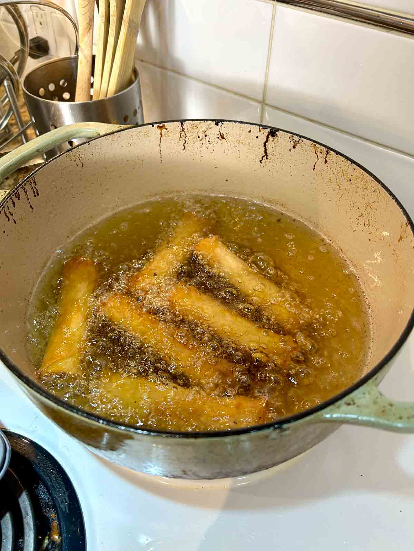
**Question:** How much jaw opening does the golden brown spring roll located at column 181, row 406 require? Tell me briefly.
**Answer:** 28 millimetres, roughly.

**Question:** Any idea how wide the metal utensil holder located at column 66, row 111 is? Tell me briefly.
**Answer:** Probably around 117 millimetres.

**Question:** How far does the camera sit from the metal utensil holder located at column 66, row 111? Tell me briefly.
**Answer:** Roughly 585 millimetres from the viewpoint.

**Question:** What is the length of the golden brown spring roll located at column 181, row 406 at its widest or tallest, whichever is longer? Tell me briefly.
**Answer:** About 113 millimetres, I think.

